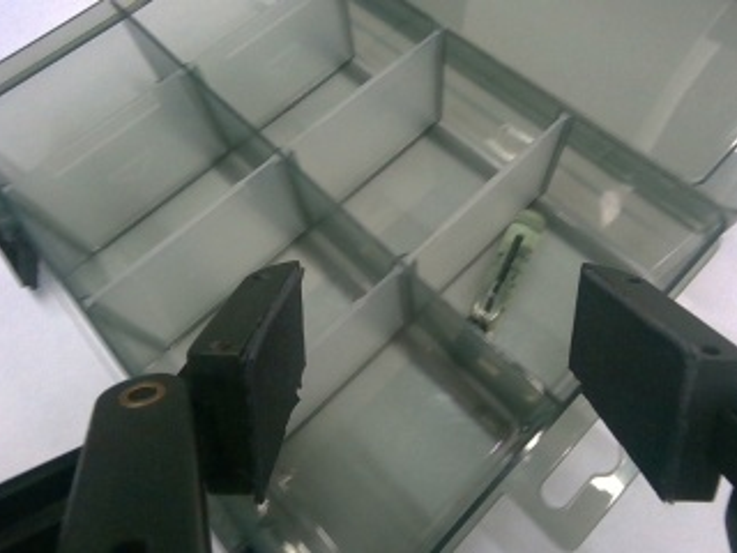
Is the spot at 90,33 nearer to the camera than the spot at 293,475, or the other way round? Reply in plain English.
The spot at 293,475 is closer to the camera.

Measure how far the spot at 293,475 and the spot at 521,342 are from each other. Reply in plain English.
It comes to 7.8 centimetres.

For this image, determine the depth of the spot at 33,296. Reply in plain English.
Looks like 17.8 centimetres.

Could you estimate how far the pale clip at 503,270 is from the camera? Reply in plain English.
About 15.6 centimetres from the camera.

What depth does the camera see the spot at 602,245 at? Reply in plain English.
Close to 16.2 centimetres.

Given the spot at 521,342 and the spot at 238,314, return the one closer to the camera. Reply in plain English.
Closer: the spot at 238,314

